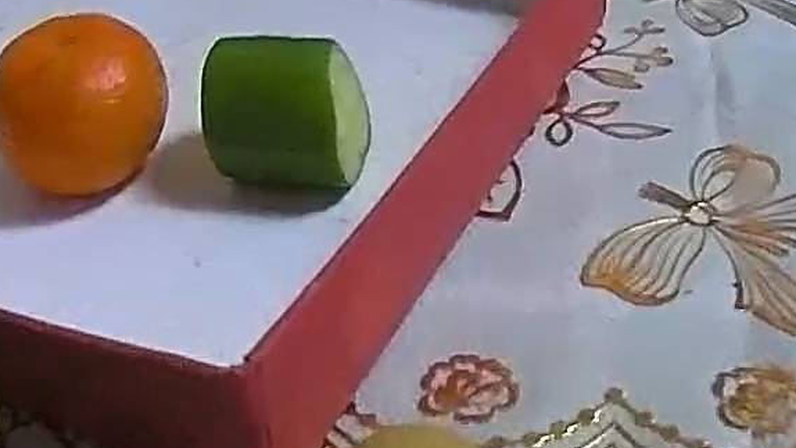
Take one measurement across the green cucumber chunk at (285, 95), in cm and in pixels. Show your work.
True size ≈ 3.2 cm
Edges: (281, 186), (289, 37)
Size in the image = sqrt((289 - 281)^2 + (186 - 37)^2) = 149 px
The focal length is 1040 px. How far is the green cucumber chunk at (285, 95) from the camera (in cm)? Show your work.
Distance from the camera = focal length * true size / size in the image = 1040 * 3.2 / 149 = 22.3 cm
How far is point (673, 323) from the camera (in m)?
0.196
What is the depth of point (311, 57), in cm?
21.2
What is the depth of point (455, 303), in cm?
20.4
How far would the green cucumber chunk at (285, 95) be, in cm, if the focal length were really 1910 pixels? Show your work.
Distance from the camera = focal length * true size / size in the image = 1910 * 3.2 / 149 = 41.0 cm
